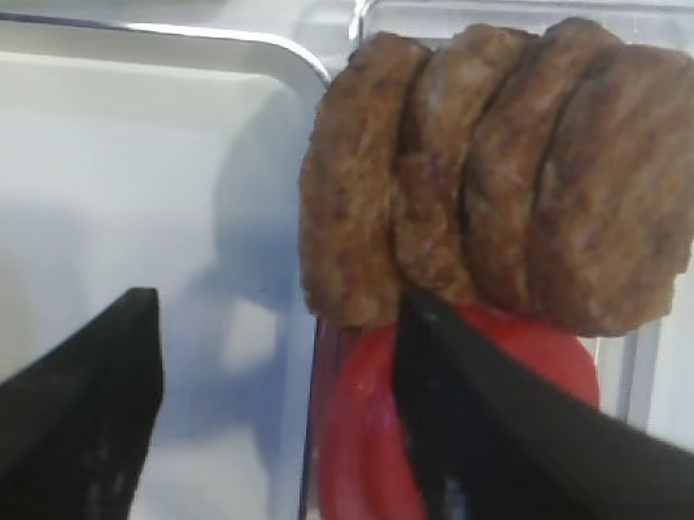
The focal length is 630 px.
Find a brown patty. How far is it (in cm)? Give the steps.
Position in the image: (611, 224)
Endpoints: (610, 53), (610, 335)
Size in the image = 335 − 53 = 282 px
Real size ≈ 7.8 cm
Depth = focal length × real size / size in the image = 630 × 7.8 / 282 = 17.4 cm
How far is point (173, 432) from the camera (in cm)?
24.4
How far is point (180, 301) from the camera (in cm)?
23.9
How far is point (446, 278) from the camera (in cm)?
17.4
